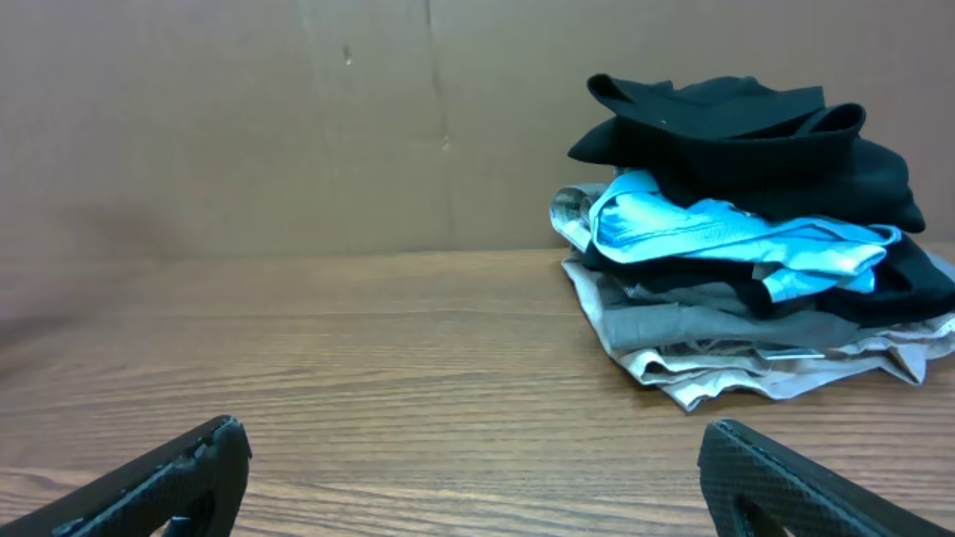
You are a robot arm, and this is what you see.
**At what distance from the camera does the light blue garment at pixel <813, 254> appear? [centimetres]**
31.7

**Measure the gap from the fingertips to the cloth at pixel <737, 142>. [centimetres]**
27.9

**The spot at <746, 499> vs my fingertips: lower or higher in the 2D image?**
lower

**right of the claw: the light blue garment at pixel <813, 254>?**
yes

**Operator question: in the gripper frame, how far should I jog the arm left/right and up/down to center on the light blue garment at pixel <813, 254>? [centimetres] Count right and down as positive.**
22.3, 5.3

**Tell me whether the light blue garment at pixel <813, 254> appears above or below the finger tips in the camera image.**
above

